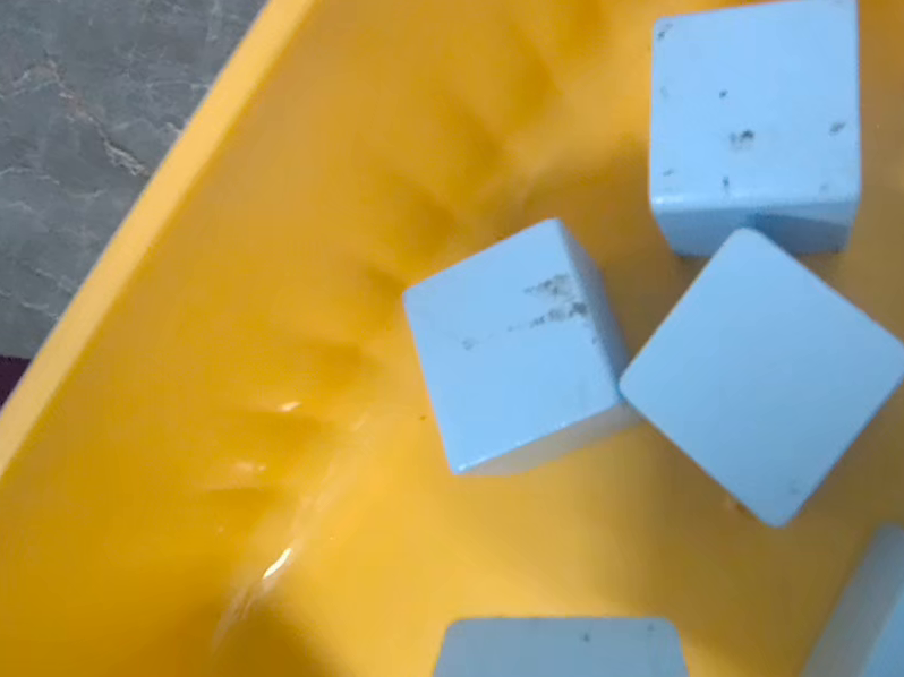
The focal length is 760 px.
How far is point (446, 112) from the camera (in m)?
0.127
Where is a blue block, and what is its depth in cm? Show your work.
Position in the image: (759, 68)
Opposite edges: (651, 126), (859, 122)
Apparent span = √((859 − 651)² + (126 − 122)²) = 208 px
Physical span ≈ 3.0 cm
Distance from the camera = focal length × physical span ÷ apparent span = 760 × 3.0 ÷ 208 = 11.0 cm
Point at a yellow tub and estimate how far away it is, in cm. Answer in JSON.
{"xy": [201, 558], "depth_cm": 14.4}
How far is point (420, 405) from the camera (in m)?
0.153
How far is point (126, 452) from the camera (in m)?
0.116
